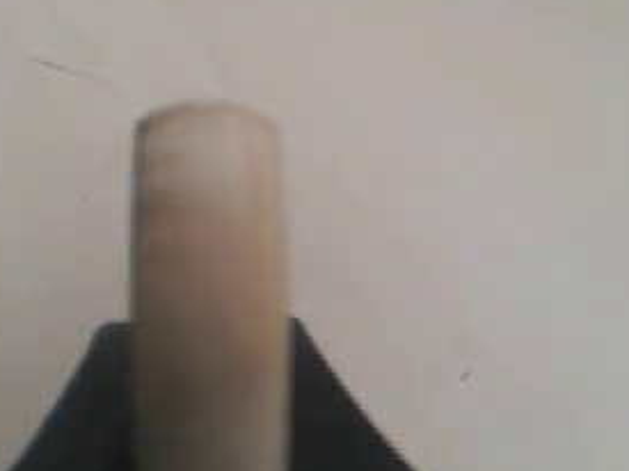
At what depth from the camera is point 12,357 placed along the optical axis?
0.37m

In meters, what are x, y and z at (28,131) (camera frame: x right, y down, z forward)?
(-0.123, -0.044, 0.476)

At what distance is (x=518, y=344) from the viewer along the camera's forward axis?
35.7cm

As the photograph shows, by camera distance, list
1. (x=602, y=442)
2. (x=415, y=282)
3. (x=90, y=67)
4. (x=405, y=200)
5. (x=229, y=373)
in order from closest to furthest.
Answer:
(x=229, y=373)
(x=602, y=442)
(x=415, y=282)
(x=405, y=200)
(x=90, y=67)

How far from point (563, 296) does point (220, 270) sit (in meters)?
0.30

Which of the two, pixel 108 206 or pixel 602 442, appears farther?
pixel 108 206

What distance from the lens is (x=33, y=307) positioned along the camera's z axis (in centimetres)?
39.0

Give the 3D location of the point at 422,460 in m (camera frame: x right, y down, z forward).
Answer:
(0.029, 0.061, 0.327)

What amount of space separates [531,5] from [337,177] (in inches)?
5.83

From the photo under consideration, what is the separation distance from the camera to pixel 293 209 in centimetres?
41.7

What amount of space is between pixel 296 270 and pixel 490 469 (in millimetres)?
100

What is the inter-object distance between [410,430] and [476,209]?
0.10m

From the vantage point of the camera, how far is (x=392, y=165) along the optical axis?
0.43 metres

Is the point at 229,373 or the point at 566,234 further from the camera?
the point at 566,234

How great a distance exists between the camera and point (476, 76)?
1.559 feet

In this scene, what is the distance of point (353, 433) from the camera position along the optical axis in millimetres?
96

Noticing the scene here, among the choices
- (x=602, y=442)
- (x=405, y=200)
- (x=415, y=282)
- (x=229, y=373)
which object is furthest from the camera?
(x=405, y=200)

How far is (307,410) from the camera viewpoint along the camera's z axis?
0.10m

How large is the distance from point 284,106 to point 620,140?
0.431 ft

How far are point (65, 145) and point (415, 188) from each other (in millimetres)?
149

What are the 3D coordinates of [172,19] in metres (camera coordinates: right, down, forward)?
(-0.069, -0.105, 0.542)

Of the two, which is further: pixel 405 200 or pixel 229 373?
pixel 405 200

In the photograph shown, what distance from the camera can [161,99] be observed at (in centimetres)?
48.5
